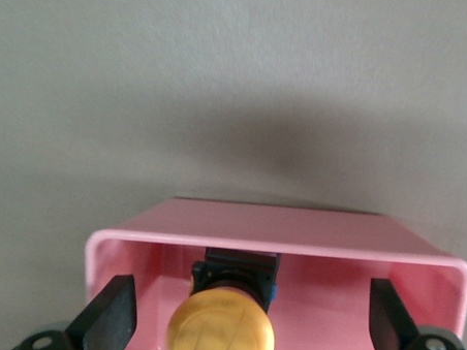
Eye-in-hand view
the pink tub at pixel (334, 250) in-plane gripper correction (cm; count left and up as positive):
[-3.1, 1.9]
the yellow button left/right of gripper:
left
